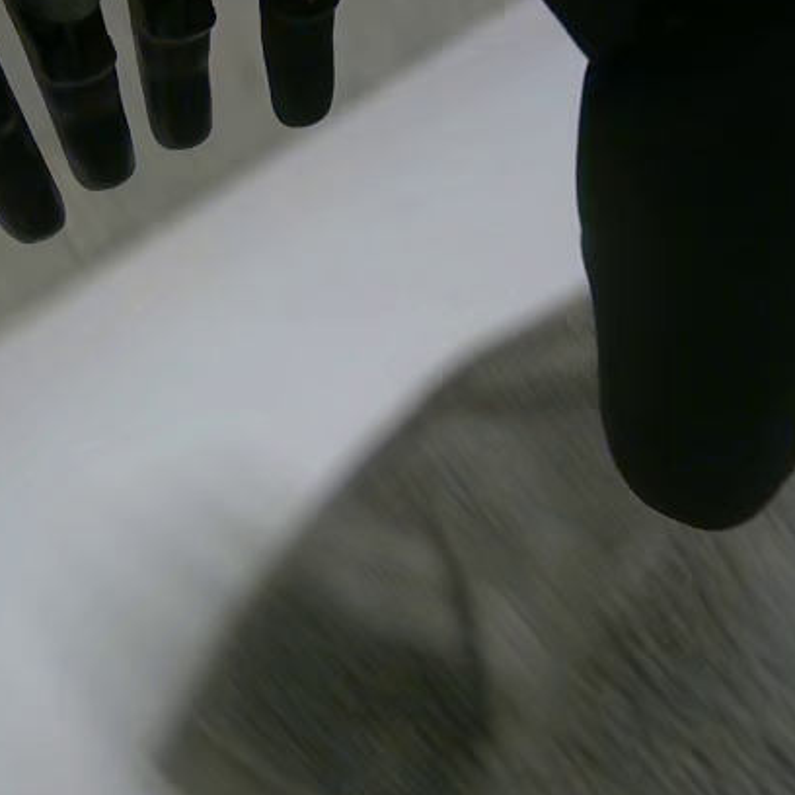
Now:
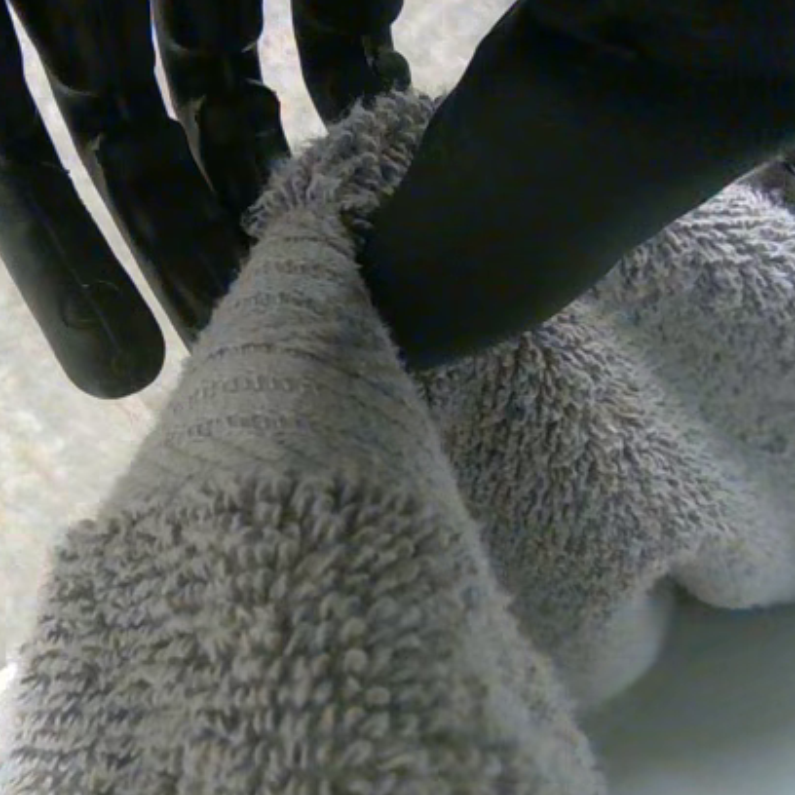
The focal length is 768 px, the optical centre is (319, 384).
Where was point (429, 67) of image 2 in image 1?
out of view
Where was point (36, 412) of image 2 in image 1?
out of view
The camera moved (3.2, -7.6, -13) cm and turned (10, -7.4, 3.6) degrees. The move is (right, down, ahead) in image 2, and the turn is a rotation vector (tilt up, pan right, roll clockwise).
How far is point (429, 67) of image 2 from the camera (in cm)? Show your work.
In image 1: out of view, so can't triangulate
Depth ≈ 93.2 cm
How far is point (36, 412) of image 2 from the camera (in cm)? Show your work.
In image 1: out of view, so can't triangulate
Depth ≈ 71.9 cm
